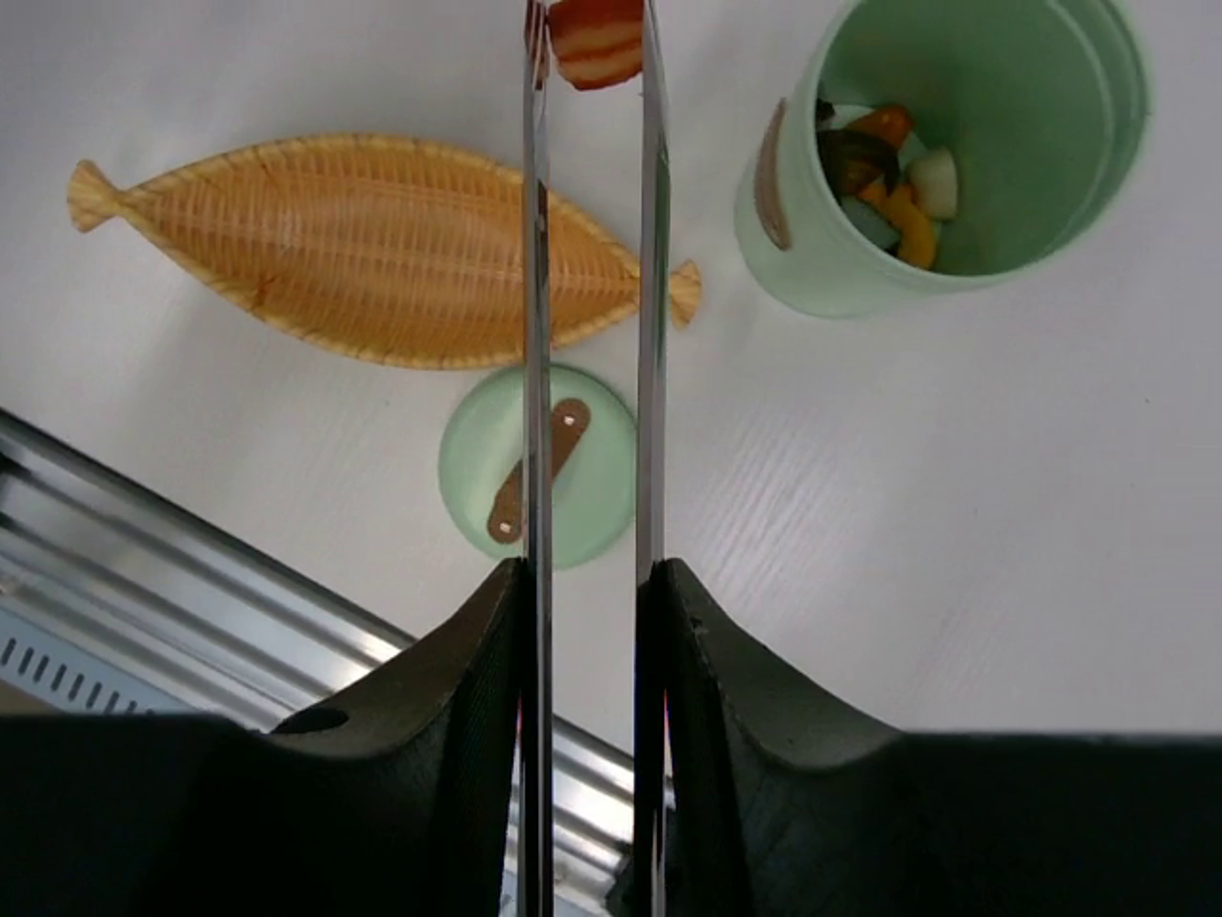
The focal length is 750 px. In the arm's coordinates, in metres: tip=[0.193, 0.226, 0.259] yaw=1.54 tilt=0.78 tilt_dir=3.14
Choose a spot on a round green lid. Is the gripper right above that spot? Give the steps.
Round green lid: at (482, 444)
Spot straight below the gripper: (607, 460)
Error right in the image ≈ -0.063 m
Error up in the image ≈ 0.007 m
Image right, in the arm's axes = (cos(yaw), sin(yaw)) = (cos(1.54), sin(1.54)) = (0.031, 1.000)
Image up, in the arm's axes = (-sin(yaw), cos(yaw)) = (-1.000, 0.031)
Move = error right · image right + error up · image up = -0.063 · (0.031, 1.000) + 0.007 · (-1.000, 0.031) = (-0.009, -0.063) m
Goal = tip + move = (0.193, 0.226) + (-0.009, -0.063) = (0.184, 0.163) m
Distance to move = √((-0.009)² + (-0.063)²) = 0.064 m
Lined up (within 0.02 m)? 0.064 ≥ 0.02, so no
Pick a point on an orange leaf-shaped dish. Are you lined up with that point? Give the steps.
Orange leaf-shaped dish: at (367, 243)
Spot straight below the gripper: (607, 460)
Error right in the image ≈ -0.124 m
Error up in the image ≈ 0.108 m
Image right, in the arm's axes = (cos(yaw), sin(yaw)) = (cos(1.54), sin(1.54)) = (0.031, 1.000)
Image up, in the arm's axes = (-sin(yaw), cos(yaw)) = (-1.000, 0.031)
Move = error right · image right + error up · image up = -0.124 · (0.031, 1.000) + 0.108 · (-1.000, 0.031) = (-0.112, -0.121) m
Goal = tip + move = (0.193, 0.226) + (-0.112, -0.121) = (0.081, 0.105) m
Distance to move = √((-0.112)² + (-0.121)²) = 0.165 m
Lined up (within 0.02 m)? 0.165 ≥ 0.02, so no
